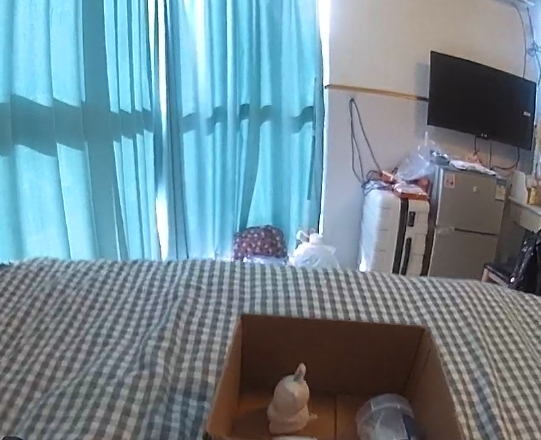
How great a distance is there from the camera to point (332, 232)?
7.940 ft

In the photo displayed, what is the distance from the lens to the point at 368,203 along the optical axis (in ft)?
7.117

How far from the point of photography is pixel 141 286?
2.295 ft

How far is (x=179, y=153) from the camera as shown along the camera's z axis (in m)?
2.354

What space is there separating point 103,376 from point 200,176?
2037 mm

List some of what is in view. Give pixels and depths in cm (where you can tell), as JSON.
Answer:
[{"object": "clear plastic container", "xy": [383, 426]}, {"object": "checked bed", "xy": [85, 375], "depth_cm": 45.3}]

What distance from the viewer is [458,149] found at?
2244 mm

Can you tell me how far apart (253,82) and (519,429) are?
7.369 ft

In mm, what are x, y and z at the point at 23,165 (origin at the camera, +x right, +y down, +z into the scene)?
(-681, -189, 1027)

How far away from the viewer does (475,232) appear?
197.9cm

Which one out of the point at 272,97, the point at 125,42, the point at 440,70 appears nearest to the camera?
the point at 125,42

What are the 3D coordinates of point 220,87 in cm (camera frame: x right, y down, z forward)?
(-26.1, -77.8, 232.3)

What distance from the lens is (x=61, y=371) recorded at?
46.5 cm

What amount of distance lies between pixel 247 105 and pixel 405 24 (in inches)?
41.71

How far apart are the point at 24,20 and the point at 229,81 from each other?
1.461m

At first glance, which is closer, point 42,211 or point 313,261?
point 42,211

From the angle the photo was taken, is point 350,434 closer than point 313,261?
Yes

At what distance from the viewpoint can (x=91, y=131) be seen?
140.0 centimetres
